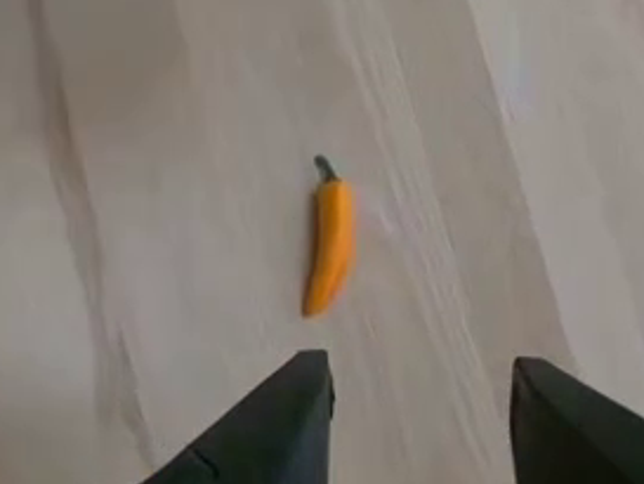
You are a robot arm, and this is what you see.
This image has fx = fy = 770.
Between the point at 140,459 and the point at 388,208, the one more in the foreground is the point at 140,459.
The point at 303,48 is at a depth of 31 cm.
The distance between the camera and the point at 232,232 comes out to 28 cm.
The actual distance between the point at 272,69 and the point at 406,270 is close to 10 cm.
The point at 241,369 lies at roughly 27 cm from the camera.
